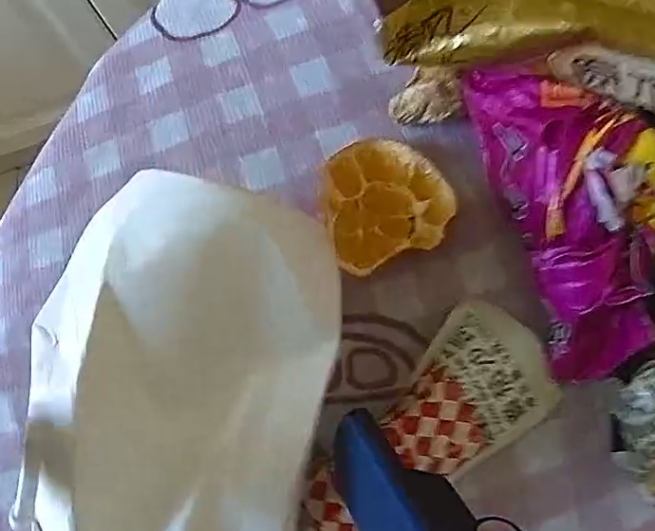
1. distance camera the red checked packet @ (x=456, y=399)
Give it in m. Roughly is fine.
0.13
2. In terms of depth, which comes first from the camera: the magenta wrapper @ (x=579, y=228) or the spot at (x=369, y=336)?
magenta wrapper @ (x=579, y=228)
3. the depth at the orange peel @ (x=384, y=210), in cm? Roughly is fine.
15
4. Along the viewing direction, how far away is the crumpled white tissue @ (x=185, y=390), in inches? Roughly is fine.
4
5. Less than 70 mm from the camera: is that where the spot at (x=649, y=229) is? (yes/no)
No.
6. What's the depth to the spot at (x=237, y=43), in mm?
183
